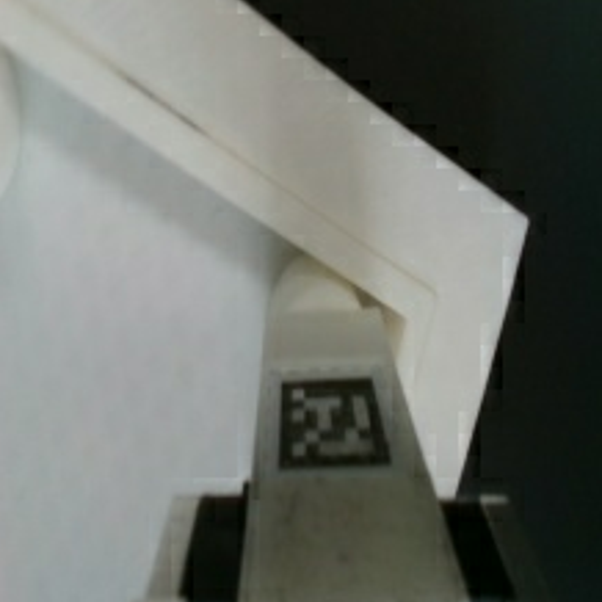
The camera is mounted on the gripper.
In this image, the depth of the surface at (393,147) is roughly 0.12 m.
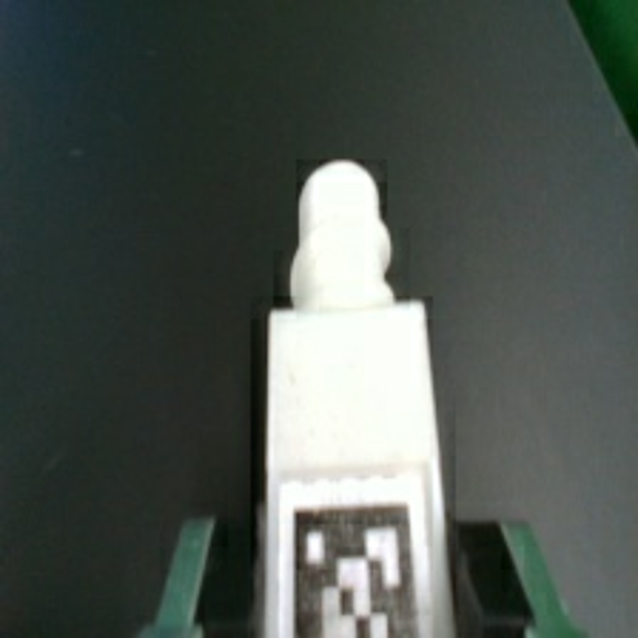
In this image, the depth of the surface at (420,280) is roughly 0.13 m.
